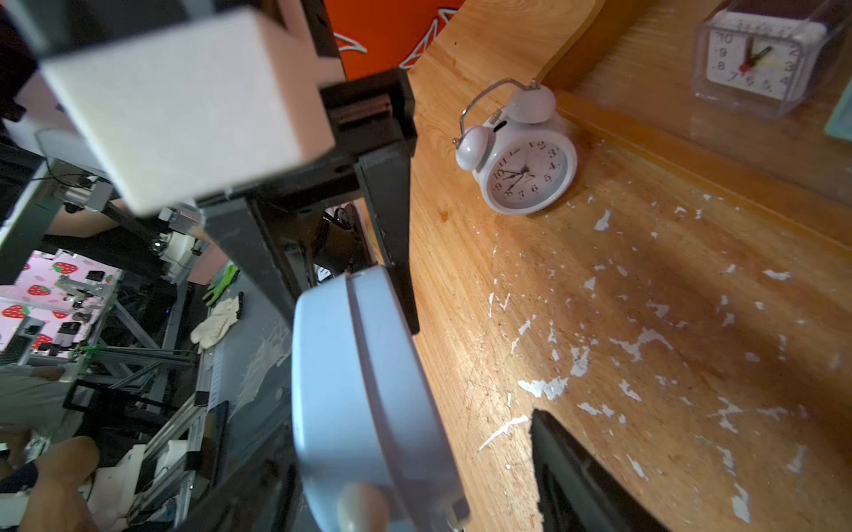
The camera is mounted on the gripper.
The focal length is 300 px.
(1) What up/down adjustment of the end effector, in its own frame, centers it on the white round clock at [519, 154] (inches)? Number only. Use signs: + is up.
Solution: 2.0
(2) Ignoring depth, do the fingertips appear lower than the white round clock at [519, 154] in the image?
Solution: yes
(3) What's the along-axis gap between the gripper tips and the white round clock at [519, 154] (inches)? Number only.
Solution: 7.6
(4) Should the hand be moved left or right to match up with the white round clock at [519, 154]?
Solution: right
